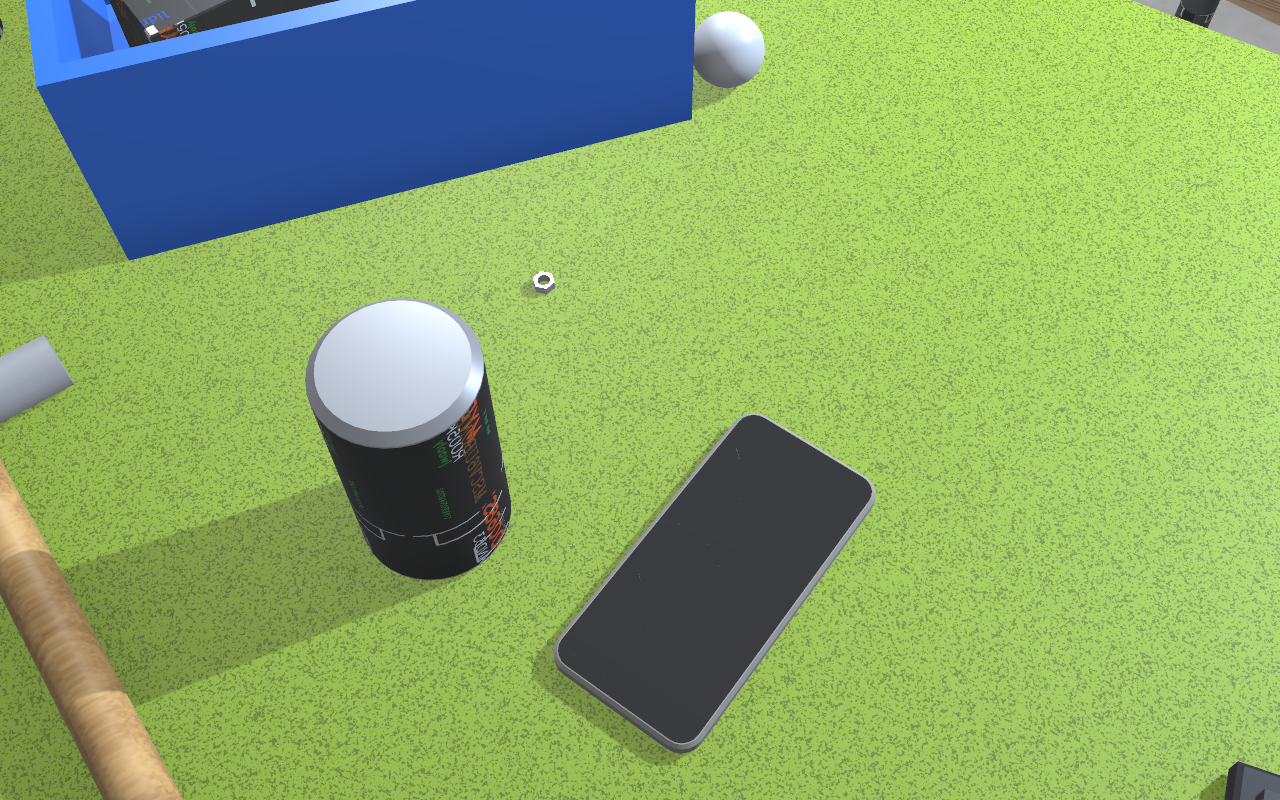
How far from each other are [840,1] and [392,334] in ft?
1.303

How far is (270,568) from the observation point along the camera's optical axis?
0.585 metres

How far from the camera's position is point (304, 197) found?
67.9 centimetres

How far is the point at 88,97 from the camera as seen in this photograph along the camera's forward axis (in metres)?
0.588

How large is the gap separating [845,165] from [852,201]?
25mm

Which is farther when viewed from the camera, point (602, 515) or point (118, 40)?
point (118, 40)

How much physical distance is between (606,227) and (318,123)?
0.491 feet

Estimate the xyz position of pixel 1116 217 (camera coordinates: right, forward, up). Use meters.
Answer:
(0.243, 0.686, 0.093)

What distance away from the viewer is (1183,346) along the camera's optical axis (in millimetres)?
644

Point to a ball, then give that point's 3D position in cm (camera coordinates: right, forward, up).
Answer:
(728, 49), at (4.6, 70.5, 18.4)

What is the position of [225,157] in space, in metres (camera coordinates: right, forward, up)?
(-0.197, 0.641, 0.116)

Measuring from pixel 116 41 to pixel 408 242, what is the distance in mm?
227

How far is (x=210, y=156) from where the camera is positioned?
0.638 meters

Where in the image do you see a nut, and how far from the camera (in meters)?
(541, 278), 0.665 meters

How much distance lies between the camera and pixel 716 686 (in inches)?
21.53

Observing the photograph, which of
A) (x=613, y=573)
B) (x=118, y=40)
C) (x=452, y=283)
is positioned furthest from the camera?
(x=118, y=40)

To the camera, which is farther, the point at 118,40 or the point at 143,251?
the point at 118,40

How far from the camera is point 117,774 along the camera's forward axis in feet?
1.681

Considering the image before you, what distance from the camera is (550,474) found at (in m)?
0.609
